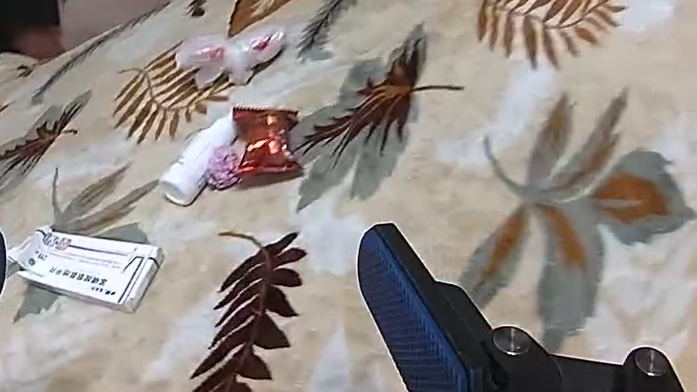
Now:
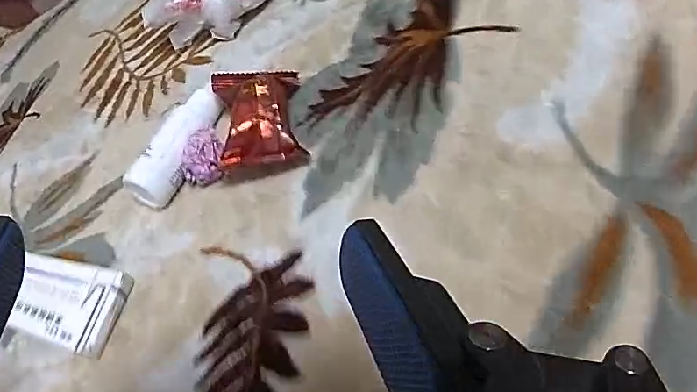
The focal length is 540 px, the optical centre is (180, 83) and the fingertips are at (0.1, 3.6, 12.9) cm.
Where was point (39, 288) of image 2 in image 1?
[84, 260]
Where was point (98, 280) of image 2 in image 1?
[137, 252]
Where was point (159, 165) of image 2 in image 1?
[188, 171]
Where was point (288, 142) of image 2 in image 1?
[289, 158]
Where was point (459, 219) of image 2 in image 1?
[409, 212]
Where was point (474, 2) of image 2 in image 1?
[434, 67]
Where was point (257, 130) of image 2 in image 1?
[266, 148]
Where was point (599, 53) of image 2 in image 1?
[521, 106]
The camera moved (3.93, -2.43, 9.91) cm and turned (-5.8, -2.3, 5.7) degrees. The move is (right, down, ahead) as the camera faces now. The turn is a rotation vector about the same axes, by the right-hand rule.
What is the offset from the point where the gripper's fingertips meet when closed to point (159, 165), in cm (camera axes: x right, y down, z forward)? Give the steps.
Same point in image 1: (188, 171)
Lens distortion: small
With the camera's turn undone = (188, 171) rotated by (5.8, 2.3, -5.7) degrees = (215, 114)
Parallax in x = 215 - 159 = 56 px
Pixels from centre = 215 - 180 = 35 px
Depth = (focal length · move right - pixels from centre · move ahead) / parallax = (540 · 3.93 - 35 · 9.91) / 56 = (2122.2 - 346.85) / 56 = 1775.35 / 56 = 31.7 cm
Right of the camera = (x - centre x) · depth / focal length = (159 - 180) · 31.7 / 540 = -1.2 cm
Down from the camera = (y - centre y) · depth / focal length = (165 - 83) · 31.7 / 540 = 4.8 cm
Offset = (right, down, depth) - fingertips = (-1.2, 4.8, 31.7) - (0.1, 3.6, 12.9) = (-1.3, 1.2, 18.8) cm
If I closed now, would that point be between the fingertips? no
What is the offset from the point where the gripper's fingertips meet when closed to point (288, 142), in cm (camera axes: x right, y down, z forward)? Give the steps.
Same point in image 1: (289, 158)
Lens distortion: small
With the camera's turn undone = (289, 158) rotated by (5.8, 2.3, -5.7) degrees = (315, 91)
Parallax in y = 91 - 142 = -51 px
Pixels from centre = 91 - 83 = 8 px
Depth = (focal length · move down - pixels from centre · move ahead) / parallax = (540 · (-2.43) - 8 · 9.91) / (-51) = (-1312.2 - 79.28) / (-51) = -1391.48 / (-51) = 27.3 cm
Right of the camera ≈ 5.6 cm
Down from the camera ≈ 3.1 cm
Offset = (right, down, depth) - fingertips = (5.6, 3.1, 27.3) - (0.1, 3.6, 12.9) = (5.5, -0.5, 14.4) cm
If I closed now, would that point be between the fingertips? no
